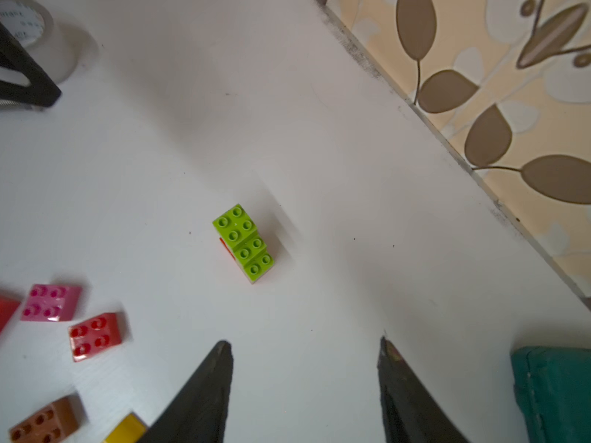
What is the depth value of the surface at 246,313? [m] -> The camera is 0.294 meters from the surface at 246,313.
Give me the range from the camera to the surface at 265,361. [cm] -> Estimated at 28.3 centimeters.
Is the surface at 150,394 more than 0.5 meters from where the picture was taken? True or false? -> false
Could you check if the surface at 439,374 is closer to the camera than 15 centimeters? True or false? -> false
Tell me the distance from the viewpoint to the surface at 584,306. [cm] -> The surface at 584,306 sits about 39.3 centimeters away.
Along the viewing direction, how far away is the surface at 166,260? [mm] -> That's 296 millimeters.
